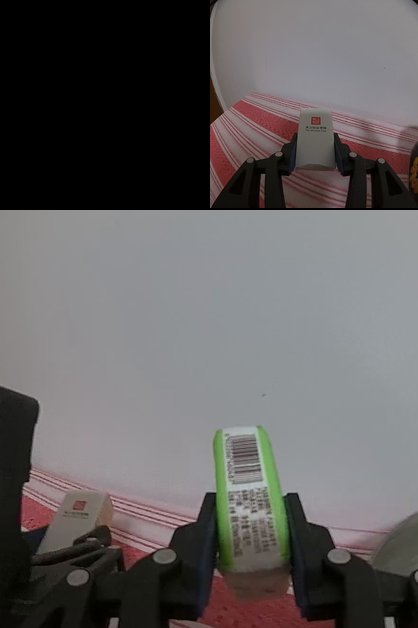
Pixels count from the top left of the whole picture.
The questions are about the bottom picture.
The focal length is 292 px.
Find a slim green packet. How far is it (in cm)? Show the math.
Location: (248, 474)
Edges: (217, 513), (286, 510)
Size in pixels = sqrt((286 - 217)^2 + (513 - 510)^2) = 69 px
Actual size: about 2.5 cm
Distance from the camera = focal length * actual size / size in pixels = 292 * 2.5 / 69 = 10.6 cm
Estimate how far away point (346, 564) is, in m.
0.071
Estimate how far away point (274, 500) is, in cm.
10.4
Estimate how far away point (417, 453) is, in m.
0.301
